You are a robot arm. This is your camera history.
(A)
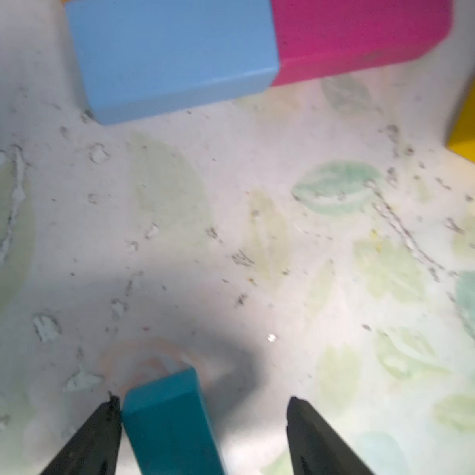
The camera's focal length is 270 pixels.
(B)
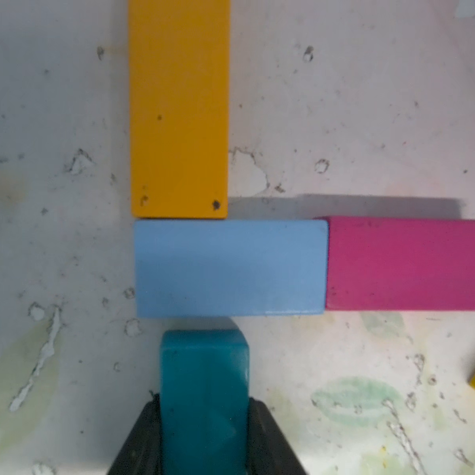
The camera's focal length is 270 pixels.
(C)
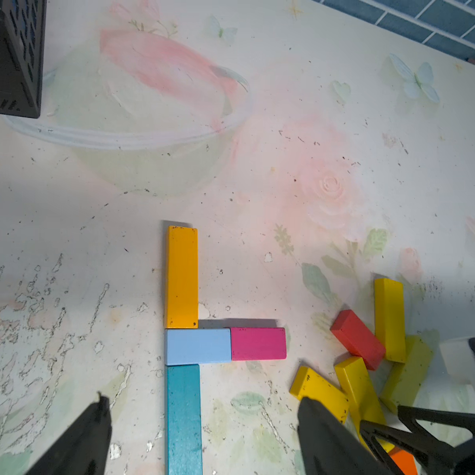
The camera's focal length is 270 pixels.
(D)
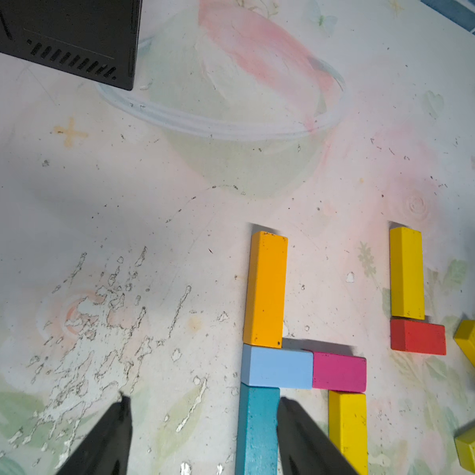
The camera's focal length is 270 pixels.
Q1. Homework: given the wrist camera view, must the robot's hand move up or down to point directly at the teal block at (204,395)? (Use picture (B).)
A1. up

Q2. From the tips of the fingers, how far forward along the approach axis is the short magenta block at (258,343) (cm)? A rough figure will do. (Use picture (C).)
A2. 13 cm

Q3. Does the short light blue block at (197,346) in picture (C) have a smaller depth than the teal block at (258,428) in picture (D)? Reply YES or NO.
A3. NO

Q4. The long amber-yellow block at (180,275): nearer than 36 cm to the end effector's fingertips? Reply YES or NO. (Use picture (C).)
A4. YES

